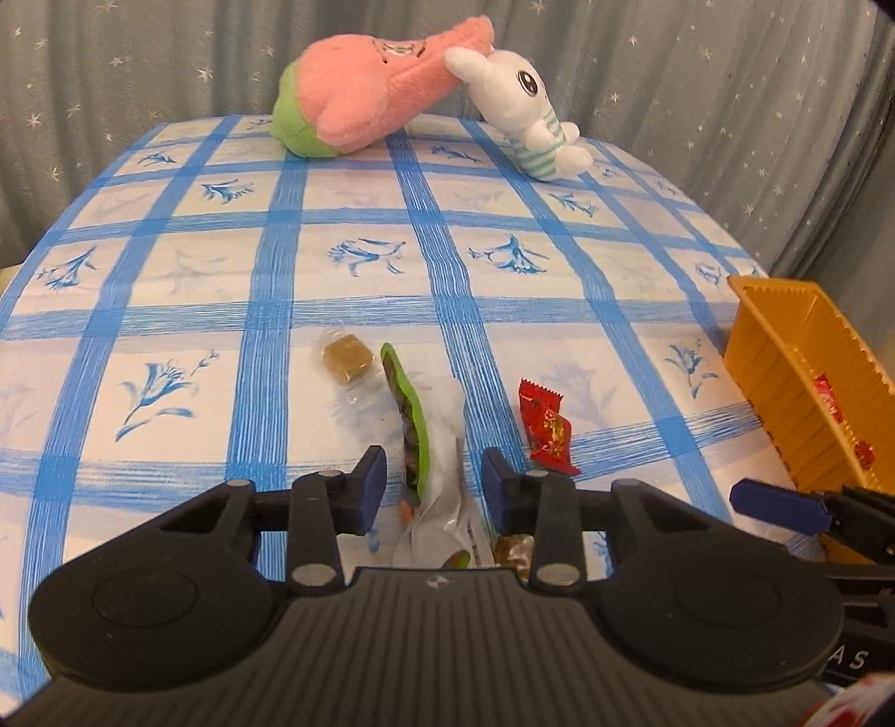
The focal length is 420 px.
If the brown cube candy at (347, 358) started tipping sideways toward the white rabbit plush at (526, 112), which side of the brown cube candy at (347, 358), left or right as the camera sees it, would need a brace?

Right.

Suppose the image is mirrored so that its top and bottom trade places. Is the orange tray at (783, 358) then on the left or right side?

Right.

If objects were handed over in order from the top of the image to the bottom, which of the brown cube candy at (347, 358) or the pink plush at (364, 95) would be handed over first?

The pink plush.

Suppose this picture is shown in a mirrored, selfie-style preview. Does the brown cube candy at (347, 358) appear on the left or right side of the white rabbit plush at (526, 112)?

Right.

